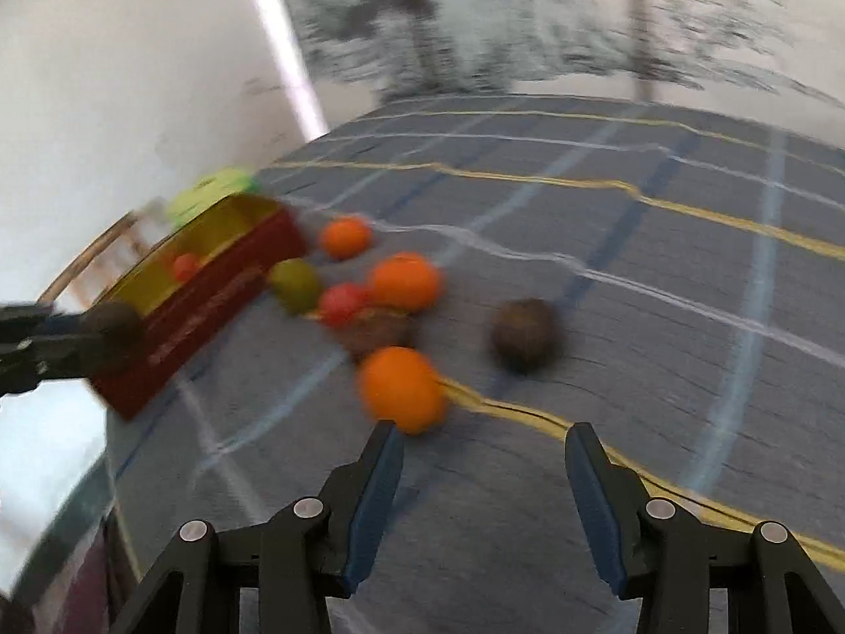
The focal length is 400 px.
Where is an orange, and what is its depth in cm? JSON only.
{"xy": [398, 382], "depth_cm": 16.6}
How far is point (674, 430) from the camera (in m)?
0.155
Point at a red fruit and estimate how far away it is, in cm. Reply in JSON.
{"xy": [340, 302], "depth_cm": 22.5}
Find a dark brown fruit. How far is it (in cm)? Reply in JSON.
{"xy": [525, 329], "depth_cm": 18.6}
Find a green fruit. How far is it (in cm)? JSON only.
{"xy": [296, 285], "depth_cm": 25.9}
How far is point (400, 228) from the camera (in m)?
0.328
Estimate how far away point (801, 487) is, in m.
0.119
